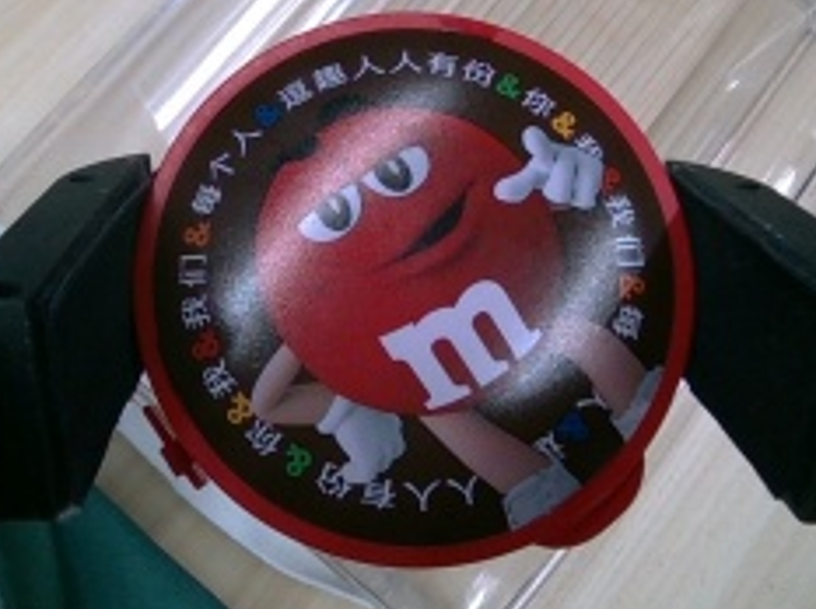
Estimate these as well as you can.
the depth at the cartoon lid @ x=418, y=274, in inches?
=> 3.1
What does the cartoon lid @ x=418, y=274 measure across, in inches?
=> 2.3
